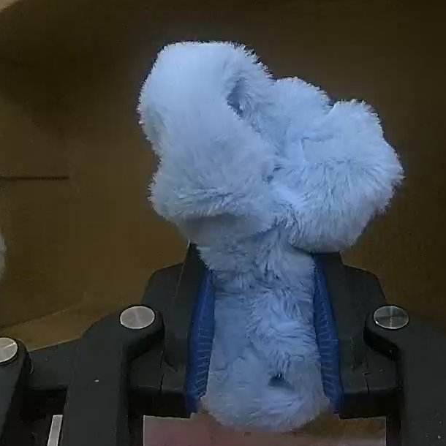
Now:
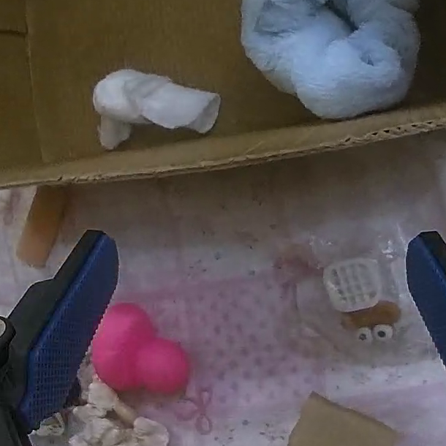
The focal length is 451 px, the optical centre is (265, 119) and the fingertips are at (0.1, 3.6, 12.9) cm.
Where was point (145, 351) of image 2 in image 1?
out of view
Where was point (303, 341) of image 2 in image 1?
out of view
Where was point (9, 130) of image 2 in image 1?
[53, 279]
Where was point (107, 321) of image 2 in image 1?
out of view
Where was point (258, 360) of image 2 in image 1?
out of view
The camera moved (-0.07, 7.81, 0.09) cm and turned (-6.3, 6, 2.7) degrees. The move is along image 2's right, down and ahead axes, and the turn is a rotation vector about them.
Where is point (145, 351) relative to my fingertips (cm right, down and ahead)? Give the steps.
Match in image 1: out of view, so can't triangulate
Estimated depth ≈ 18.2 cm
Right of the camera ≈ -5.5 cm
Down from the camera ≈ 10.6 cm
From the fingertips = (right, down, depth) − fingertips = (-5.5, 10.6, 18.2) − (0.1, 3.6, 12.9) = (-5.6, 7.0, 5.3) cm
Would the fingertips close on that exact spot? no
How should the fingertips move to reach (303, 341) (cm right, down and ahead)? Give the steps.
Match in image 1: out of view, so can't triangulate
Estimated depth ≈ 18.3 cm
Right of the camera ≈ 1.7 cm
Down from the camera ≈ 9.9 cm
From the fingertips = (right, down, depth) − fingertips = (1.7, 9.9, 18.3) − (0.1, 3.6, 12.9) = (1.6, 6.3, 5.4) cm
Would the fingertips close on that exact spot? no
